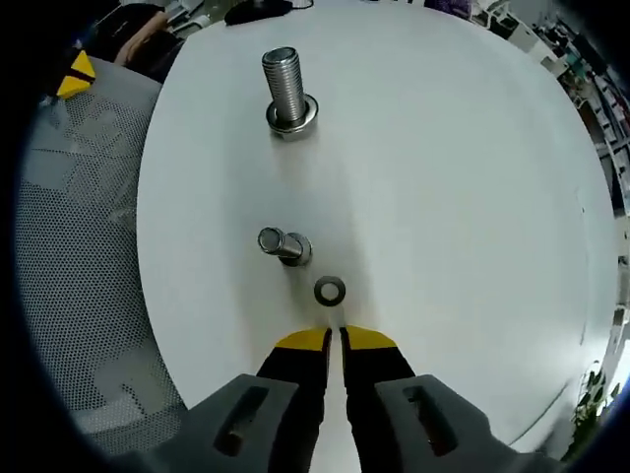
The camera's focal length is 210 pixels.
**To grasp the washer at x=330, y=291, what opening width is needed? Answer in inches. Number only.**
0.7

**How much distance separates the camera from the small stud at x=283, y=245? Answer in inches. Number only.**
2.8

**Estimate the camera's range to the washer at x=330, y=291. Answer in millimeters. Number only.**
124

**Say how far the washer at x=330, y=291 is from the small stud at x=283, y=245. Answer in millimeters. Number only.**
63

